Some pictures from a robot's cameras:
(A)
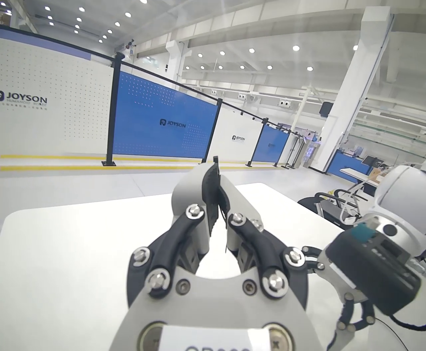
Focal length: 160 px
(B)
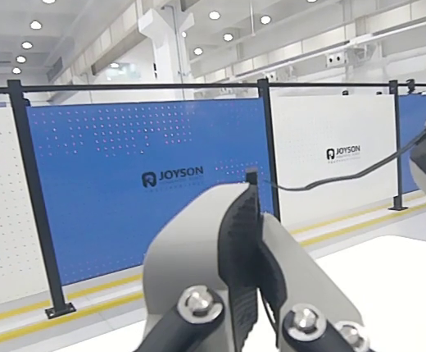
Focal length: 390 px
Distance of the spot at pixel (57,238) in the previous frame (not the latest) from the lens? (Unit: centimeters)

Approximately 28 cm.

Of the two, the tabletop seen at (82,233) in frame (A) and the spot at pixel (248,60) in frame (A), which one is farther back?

The spot at pixel (248,60) in frame (A).

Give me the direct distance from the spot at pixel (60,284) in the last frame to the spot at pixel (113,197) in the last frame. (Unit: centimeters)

Approximately 51 cm.

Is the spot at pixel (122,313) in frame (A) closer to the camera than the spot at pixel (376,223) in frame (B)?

Yes.

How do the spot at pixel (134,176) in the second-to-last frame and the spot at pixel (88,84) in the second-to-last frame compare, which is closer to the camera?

The spot at pixel (88,84) in the second-to-last frame.

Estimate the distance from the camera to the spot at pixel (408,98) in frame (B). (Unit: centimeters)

Approximately 318 cm.

